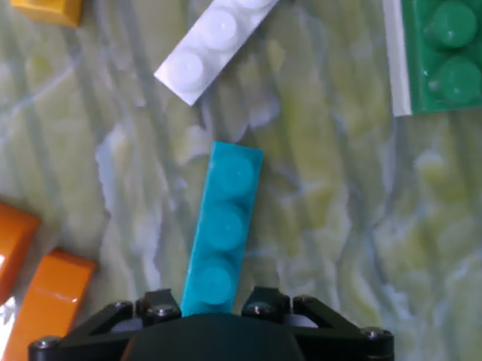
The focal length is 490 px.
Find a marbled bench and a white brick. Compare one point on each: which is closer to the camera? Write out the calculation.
Marbled bench: at (327, 239), depth ≈ 34.7 cm
White brick: at (224, 30), depth ≈ 29.9 cm
Depths: 29.9 < 34.7
Closer to the camera: white brick
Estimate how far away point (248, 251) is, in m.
0.344
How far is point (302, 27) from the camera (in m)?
0.340
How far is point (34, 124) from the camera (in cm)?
33.2
